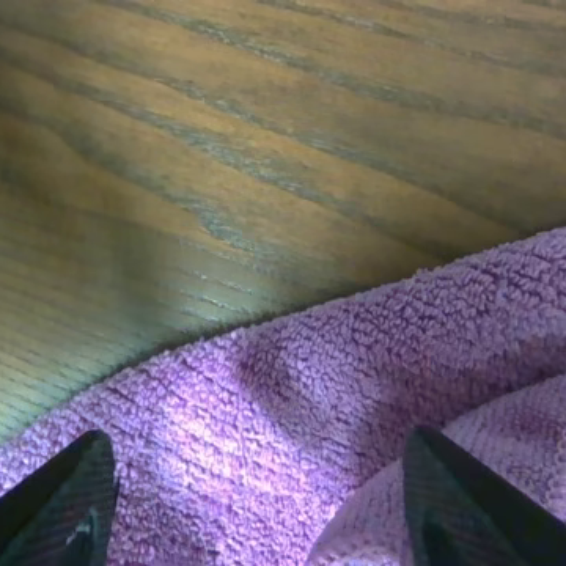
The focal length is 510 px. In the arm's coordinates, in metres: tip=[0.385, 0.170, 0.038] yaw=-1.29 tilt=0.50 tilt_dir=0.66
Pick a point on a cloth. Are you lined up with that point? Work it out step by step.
Cloth: pixel (260, 422)
Spot straight below the gripper: (278, 422)
Gap right in the image ≈ -0.004 m
Gap up in the image ≈ -0.001 m
Image right, in the arm's axes = (cos(yaw), sin(yaw)) = (cos(-1.29), sin(-1.29)) = (0.277, -0.961)
Image up, in the arm's axes = (-sin(yaw), cos(yaw)) = (0.961, 0.277)
Move = gap right × image right + gap up × image up = -0.004 × (0.277, -0.961) + (-0.001) × (0.961, 0.277) = (-0.002, 0.004) m
New position = tip + move = (0.385, 0.170) + (-0.002, 0.004) = (0.383, 0.174) m
Distance to move = √((-0.002)² + 0.004²) = 0.004 m
Lined up (within 0.02 m)? 0.004 < 0.02, so yes
